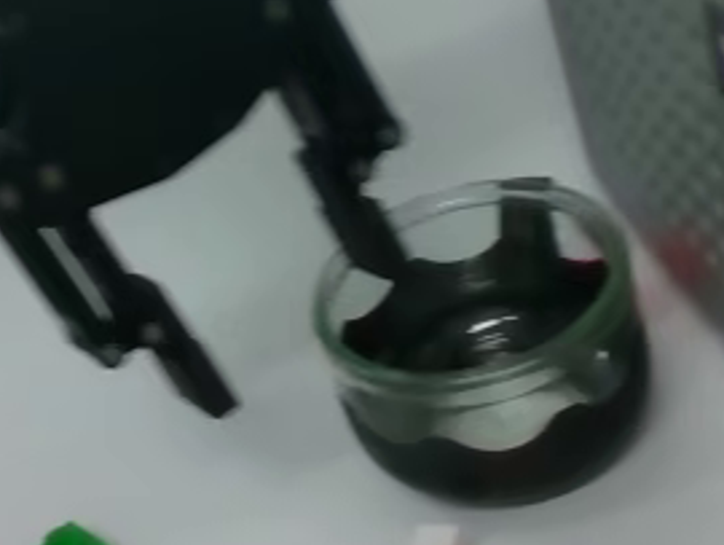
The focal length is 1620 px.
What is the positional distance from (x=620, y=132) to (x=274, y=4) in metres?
0.11

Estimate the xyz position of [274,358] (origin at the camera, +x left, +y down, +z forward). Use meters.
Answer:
(0.024, 0.024, 0.451)

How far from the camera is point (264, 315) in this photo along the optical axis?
1.532 ft

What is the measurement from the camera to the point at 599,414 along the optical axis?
0.37 metres

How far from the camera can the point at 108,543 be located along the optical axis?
41.0 cm

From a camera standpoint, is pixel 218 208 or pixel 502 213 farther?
pixel 218 208

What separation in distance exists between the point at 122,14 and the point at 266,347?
151mm

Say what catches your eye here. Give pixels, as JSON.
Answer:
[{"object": "clear glass teacup", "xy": [484, 350]}]

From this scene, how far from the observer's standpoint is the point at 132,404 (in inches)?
17.75

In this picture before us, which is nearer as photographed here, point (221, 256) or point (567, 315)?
point (567, 315)

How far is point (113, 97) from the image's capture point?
330 mm

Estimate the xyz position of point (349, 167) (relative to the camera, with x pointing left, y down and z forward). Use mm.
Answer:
(3, -24, 378)

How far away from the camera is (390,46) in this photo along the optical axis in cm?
56.7

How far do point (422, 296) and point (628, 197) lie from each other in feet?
0.20

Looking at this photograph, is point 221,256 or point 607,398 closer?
point 607,398

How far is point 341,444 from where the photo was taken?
41.6 cm

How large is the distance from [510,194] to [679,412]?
0.07 metres

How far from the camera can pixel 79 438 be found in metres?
0.45
